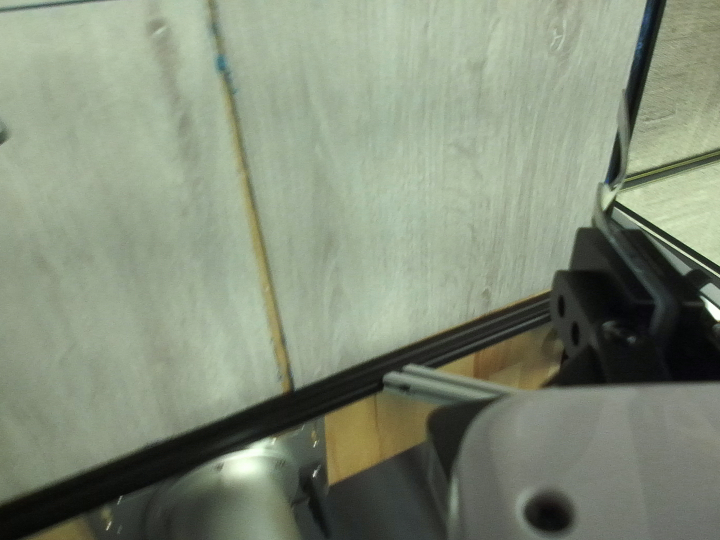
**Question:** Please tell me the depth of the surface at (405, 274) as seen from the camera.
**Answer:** It's 16.9 inches away.

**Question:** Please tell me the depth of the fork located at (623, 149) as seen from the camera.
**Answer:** It's 17.9 inches away.

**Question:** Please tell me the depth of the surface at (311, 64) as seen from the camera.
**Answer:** It's 12.2 inches away.

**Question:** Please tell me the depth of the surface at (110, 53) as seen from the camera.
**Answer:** It's 10.5 inches away.

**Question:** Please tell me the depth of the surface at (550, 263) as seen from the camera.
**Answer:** It's 19.7 inches away.

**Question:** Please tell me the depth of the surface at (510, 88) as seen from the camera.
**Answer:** It's 14.8 inches away.

